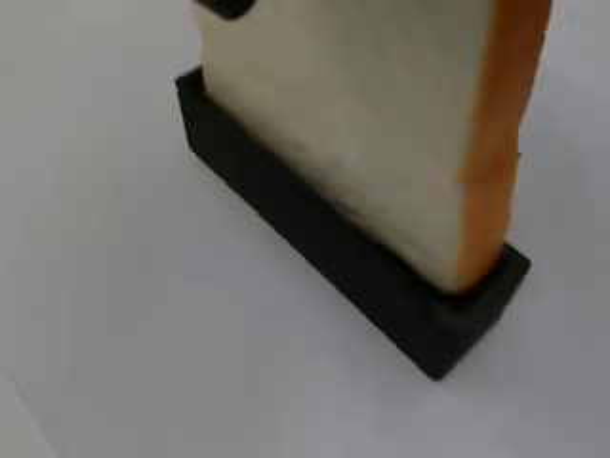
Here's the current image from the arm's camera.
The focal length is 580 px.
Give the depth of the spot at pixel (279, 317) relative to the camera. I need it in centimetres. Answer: 19.2 centimetres
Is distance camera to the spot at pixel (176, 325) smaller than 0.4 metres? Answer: yes
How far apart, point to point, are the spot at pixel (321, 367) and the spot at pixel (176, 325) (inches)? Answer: 2.0 inches
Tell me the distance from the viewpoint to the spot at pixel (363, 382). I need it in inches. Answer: 7.0 inches
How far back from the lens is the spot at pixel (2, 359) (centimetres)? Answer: 19.0 centimetres
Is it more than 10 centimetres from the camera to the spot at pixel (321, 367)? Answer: yes
